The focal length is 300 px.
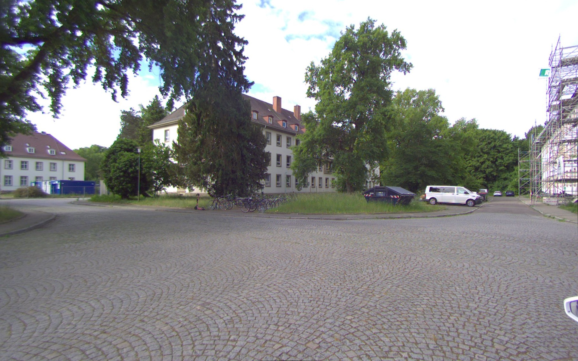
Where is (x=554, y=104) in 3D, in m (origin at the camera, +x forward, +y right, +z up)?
(32.18, 28.54, 8.12)

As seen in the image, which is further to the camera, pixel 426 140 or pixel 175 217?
pixel 426 140

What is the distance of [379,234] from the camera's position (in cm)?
908

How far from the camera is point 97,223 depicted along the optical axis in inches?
487

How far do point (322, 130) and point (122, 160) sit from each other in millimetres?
22620

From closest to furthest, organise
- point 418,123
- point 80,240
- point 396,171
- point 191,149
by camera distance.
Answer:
point 80,240 < point 191,149 < point 418,123 < point 396,171

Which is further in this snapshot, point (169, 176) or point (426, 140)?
point (426, 140)

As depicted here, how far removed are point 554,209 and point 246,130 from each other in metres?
25.5

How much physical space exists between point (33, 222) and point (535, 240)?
18392mm

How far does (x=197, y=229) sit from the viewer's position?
10042 mm

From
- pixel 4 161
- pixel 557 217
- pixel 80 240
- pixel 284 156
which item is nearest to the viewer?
pixel 80 240

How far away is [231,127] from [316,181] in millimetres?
38975

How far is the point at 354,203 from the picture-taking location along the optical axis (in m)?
19.7

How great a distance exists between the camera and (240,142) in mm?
28163

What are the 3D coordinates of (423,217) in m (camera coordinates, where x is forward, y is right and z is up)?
(14.61, 6.53, -1.65)

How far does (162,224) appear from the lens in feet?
38.2

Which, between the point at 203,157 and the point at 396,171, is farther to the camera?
the point at 396,171

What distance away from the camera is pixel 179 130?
31608 millimetres

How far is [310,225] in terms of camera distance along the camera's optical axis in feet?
36.8

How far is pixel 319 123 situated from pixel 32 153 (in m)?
81.3

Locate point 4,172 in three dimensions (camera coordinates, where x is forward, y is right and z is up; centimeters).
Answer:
(7278, -7044, 239)

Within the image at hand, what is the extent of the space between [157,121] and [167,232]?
151ft

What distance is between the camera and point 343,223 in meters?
11.6
